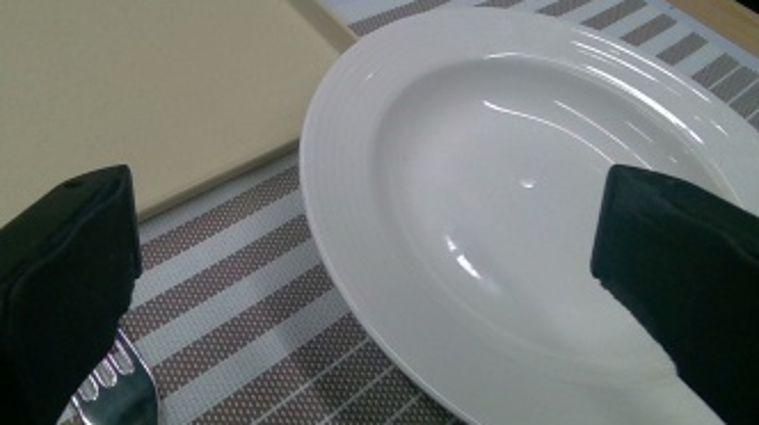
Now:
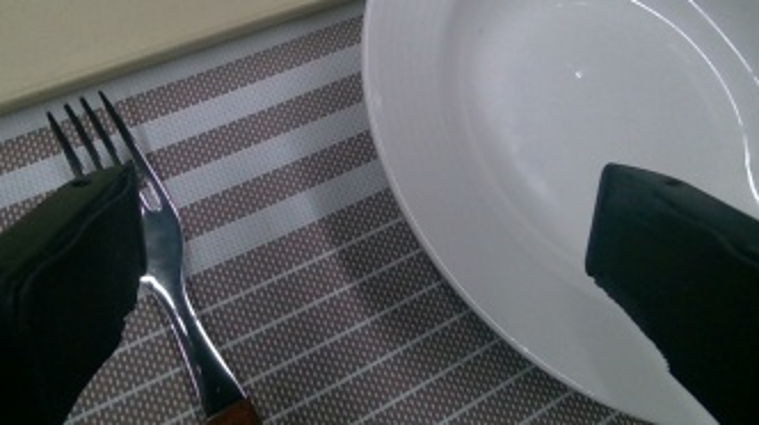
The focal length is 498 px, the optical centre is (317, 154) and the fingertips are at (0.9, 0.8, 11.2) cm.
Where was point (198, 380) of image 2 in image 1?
out of view
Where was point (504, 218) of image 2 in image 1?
[459, 316]
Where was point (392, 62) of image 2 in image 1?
[329, 192]
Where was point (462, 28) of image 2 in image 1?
[386, 157]
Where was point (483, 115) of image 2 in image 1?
[422, 227]
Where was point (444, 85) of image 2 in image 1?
[379, 206]
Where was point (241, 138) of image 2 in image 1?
[205, 288]
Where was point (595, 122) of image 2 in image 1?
[522, 217]
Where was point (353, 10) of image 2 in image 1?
[287, 162]
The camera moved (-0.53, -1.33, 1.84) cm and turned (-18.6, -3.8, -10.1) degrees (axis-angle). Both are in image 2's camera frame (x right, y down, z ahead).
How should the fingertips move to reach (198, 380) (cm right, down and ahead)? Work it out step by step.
In image 1: out of view, so can't triangulate
Depth by eye ~ 15.4 cm
Right of the camera = (x - centre x) * depth / focal length = (198 - 317) * 15.4 / 498 = -3.7 cm
Down from the camera = (y - centre y) * depth / focal length = (380 - 154) * 15.4 / 498 = 7.0 cm
From the fingertips = (right, down, depth) - fingertips = (-3.7, 7.0, 15.4) - (0.9, 0.8, 11.2) = (-4.6, 6.2, 4.2) cm
Is that point where the fingertips would close? no
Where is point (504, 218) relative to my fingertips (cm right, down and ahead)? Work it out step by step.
In image 1: (459, 316)
Lens distortion: small
Corrected for the turn = (459, 316) rotated by (18.6, 3.8, 10.1) degrees = (470, 175)
Parallax in y = 175 - 218 = -43 px
Pixels from centre = 175 - 154 = 21 px
Depth = (focal length * move down - pixels from centre * move ahead) / parallax = (498 * (-1.33) - 21 * 1.84) / (-43) = (-662.34 - 38.64) / (-43) = -700.98 / (-43) = 16.3 cm
Right of the camera = (x - centre x) * depth / focal length = (504 - 317) * 16.3 / 498 = 6.1 cm
Down from the camera = (y - centre y) * depth / focal length = (218 - 154) * 16.3 / 498 = 2.1 cm
From the fingertips = (right, down, depth) - fingertips = (6.1, 2.1, 16.3) - (0.9, 0.8, 11.2) = (5.2, 1.3, 5.1) cm
Is that point where the fingertips would close? no
